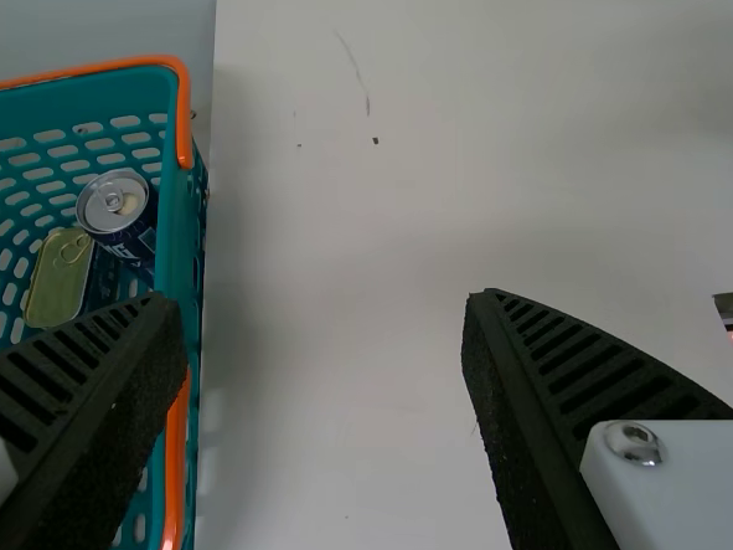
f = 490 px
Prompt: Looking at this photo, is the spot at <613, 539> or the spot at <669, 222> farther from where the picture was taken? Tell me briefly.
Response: The spot at <669, 222> sits farther back.

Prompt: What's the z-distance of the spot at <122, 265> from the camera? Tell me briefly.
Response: I'd estimate 49.5 cm.

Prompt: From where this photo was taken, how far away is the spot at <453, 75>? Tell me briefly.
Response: Estimated at 38.1 cm.

